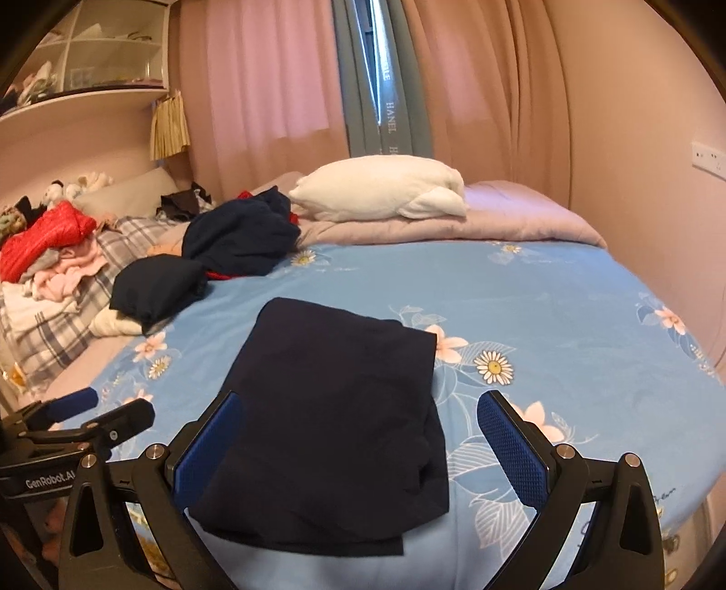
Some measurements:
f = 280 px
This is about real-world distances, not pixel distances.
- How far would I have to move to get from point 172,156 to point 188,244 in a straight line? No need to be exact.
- Roughly 119 centimetres.
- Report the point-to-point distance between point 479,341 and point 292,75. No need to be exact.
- Just about 160 centimetres.
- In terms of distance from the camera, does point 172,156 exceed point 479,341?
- yep
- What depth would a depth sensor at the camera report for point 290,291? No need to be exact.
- Roughly 64 centimetres.
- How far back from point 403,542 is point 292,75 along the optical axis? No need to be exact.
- Depth difference is 90 centimetres.
